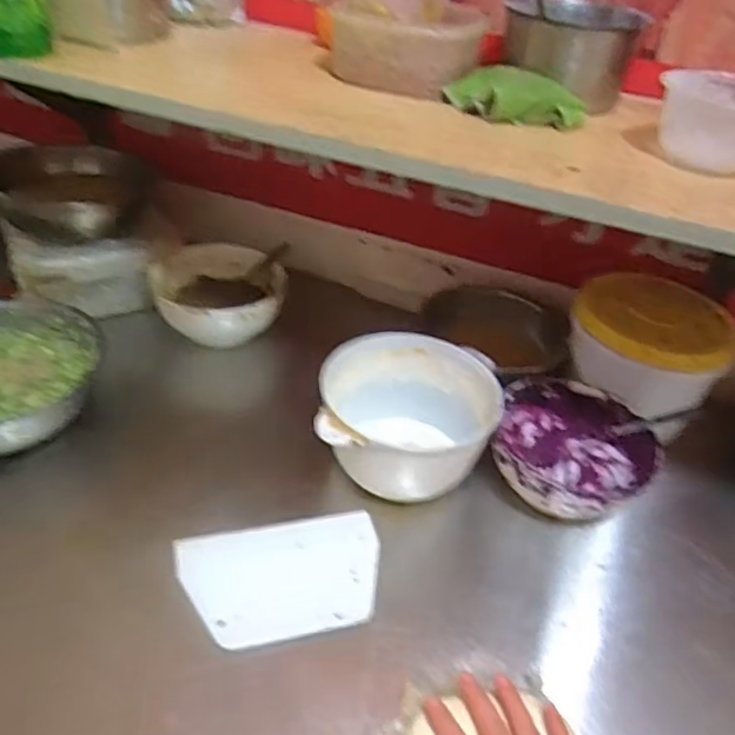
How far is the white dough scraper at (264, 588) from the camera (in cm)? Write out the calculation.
Edge pixels: (175, 577), (380, 544)
Real span: about 19.9 cm
Span in the image = sqrt((380 - 175)^2 + (577 - 544)^2) = 208 px
Focal length: about 660 px
Distance = focal length * real span / span in the image = 660 * 19.9 / 208 = 63.1 cm
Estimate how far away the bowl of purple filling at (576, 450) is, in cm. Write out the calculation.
Edge pixels: (490, 449), (663, 449)
Real span: about 19.5 cm
Span in the image = 663 - 490 = 173 px
Distance = focal length * real span / span in the image = 660 * 19.5 / 173 = 74.4 cm
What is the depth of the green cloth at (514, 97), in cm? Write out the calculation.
Edge pixels: (441, 90), (585, 107)
Real span: about 14.1 cm
Span in the image = sqrt((585 - 441)^2 + (107 - 90)^2) = 145 px
Distance = focal length * real span / span in the image = 660 * 14.1 / 145 = 64.2 cm
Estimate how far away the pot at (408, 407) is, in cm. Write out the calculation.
Edge pixels: (313, 418), (502, 416)
Real span: about 21.0 cm
Span in the image = sqrt((502 - 313)^2 + (418 - 416)^2) = 189 px
Distance = focal length * real span / span in the image = 660 * 21.0 / 189 = 73.3 cm
